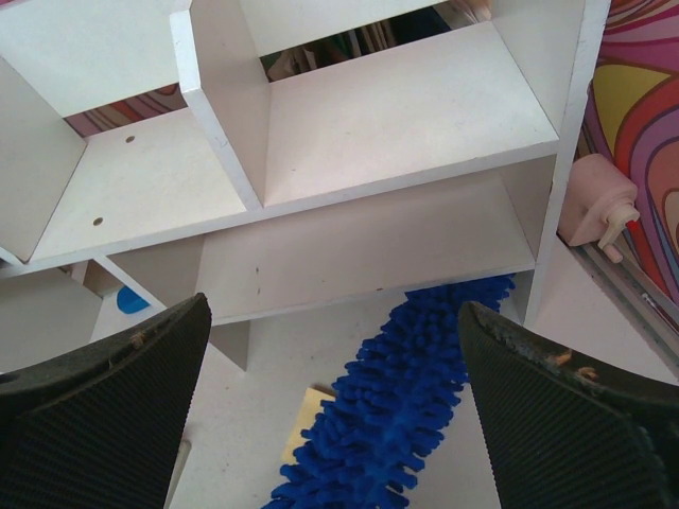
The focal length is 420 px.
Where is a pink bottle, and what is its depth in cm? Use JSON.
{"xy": [597, 211], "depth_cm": 42.7}
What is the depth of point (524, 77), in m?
0.266
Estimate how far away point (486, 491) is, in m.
0.363
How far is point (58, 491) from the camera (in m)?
0.073
